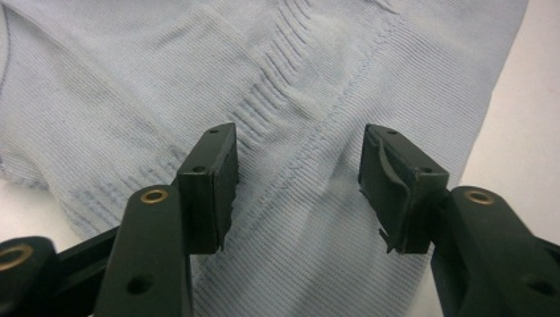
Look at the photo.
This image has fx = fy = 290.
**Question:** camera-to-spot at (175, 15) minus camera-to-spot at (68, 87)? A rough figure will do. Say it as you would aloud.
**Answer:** two centimetres

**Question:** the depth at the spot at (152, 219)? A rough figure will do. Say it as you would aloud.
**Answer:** six centimetres

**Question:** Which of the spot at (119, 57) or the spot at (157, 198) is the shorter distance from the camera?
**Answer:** the spot at (157, 198)

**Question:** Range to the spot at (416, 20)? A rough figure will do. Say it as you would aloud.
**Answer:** sixteen centimetres

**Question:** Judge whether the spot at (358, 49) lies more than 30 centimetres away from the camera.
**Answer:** no

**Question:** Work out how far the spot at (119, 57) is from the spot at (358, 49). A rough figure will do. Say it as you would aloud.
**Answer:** eleven centimetres

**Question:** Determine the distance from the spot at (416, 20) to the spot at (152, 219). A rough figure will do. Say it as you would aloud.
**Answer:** seventeen centimetres

